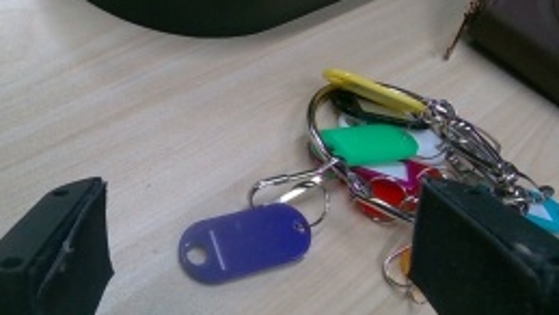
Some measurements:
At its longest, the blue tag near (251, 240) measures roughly 5 cm.
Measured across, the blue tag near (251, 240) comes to 2 cm.
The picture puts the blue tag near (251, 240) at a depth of 16 cm.
